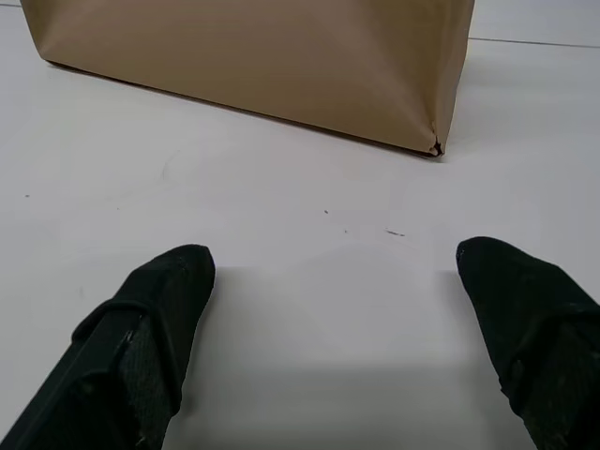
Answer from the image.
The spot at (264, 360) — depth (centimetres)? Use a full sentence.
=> The camera sees the spot at (264, 360) at a depth of 9.5 cm.
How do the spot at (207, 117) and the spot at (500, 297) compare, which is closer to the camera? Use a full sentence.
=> Comparing how far the spot at (207, 117) and the spot at (500, 297) are from the camera, the nearer is the spot at (500, 297).
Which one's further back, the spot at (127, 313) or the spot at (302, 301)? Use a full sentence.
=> Of the spot at (127, 313) and the spot at (302, 301), the one with the larger depth is the spot at (302, 301).
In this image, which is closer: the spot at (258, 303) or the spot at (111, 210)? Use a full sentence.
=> The spot at (258, 303) and the spot at (111, 210) differ in depth, and the closer of them is the spot at (258, 303).
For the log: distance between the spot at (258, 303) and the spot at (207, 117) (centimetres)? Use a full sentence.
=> The spot at (258, 303) and the spot at (207, 117) sit about 11.2 cm from each other.
